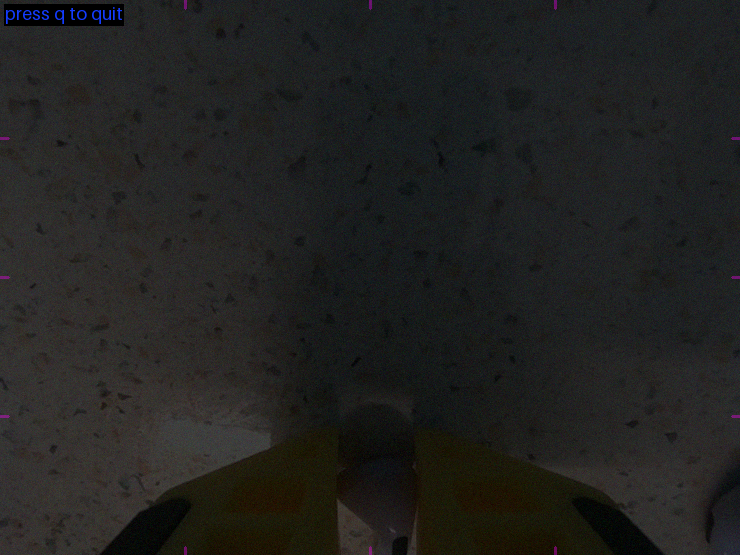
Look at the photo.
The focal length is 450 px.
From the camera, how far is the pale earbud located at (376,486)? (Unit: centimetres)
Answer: 9 centimetres
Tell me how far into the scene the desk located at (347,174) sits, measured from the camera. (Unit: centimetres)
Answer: 8 centimetres
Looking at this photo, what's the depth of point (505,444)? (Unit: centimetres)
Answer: 9 centimetres
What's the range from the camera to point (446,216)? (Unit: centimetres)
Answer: 8 centimetres
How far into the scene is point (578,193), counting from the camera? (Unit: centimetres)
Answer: 8 centimetres
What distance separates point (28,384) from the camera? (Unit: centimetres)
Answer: 9 centimetres
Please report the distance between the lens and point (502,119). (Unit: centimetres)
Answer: 7 centimetres
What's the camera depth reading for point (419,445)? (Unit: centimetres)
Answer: 8 centimetres
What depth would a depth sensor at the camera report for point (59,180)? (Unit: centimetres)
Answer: 8 centimetres
